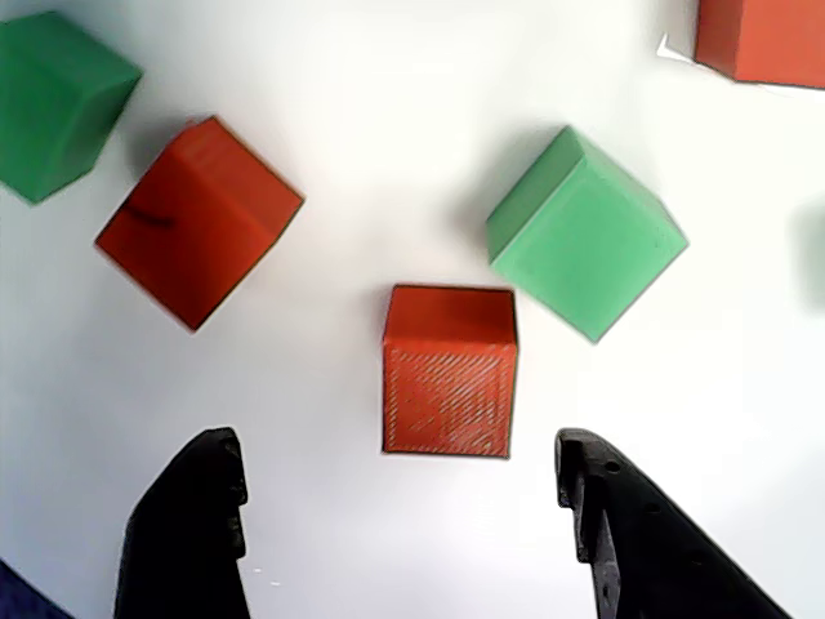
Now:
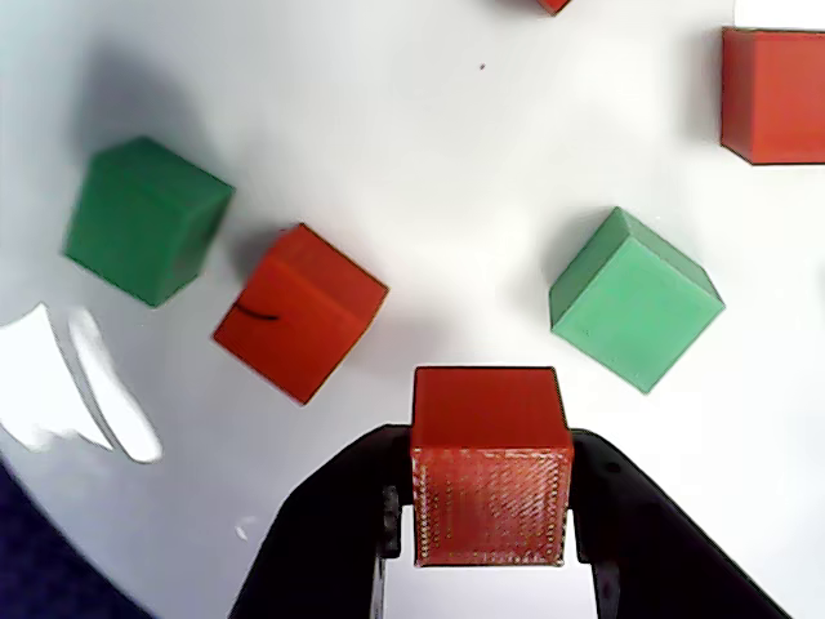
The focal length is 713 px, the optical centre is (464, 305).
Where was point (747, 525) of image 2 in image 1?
[694, 499]
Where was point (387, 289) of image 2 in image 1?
[302, 199]
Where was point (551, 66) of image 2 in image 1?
out of view
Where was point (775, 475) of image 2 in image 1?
[729, 445]
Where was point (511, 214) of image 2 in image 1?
[453, 126]
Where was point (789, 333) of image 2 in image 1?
[757, 287]
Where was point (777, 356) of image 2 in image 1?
[742, 312]
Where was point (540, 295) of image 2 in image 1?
[477, 225]
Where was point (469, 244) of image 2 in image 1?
[403, 156]
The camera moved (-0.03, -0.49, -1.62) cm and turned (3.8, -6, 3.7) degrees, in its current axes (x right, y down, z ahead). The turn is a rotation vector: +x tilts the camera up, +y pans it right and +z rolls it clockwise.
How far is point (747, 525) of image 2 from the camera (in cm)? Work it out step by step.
Same point in image 1: (694, 499)
Lens distortion: too large to triangulate
Estimated depth ≈ 14.7 cm
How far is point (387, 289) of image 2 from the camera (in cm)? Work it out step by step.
Same point in image 1: (302, 199)
Lens distortion: small
Corrected for the turn = (302, 199) rotated by (-3.8, 6, -3.7) degrees = (375, 256)
Shift in y = 256 − 289 = -33 px
Pixels from centre = 256 − 305 = -49 px
Depth = (focal length × move down − pixels from centre × move ahead) ÷ shift = (713 × (-0.49) − (-49) × (-1.62)) ÷ (-33) = (-349.37 − 79.38) ÷ (-33) = -428.75 ÷ (-33) = 13.0 cm
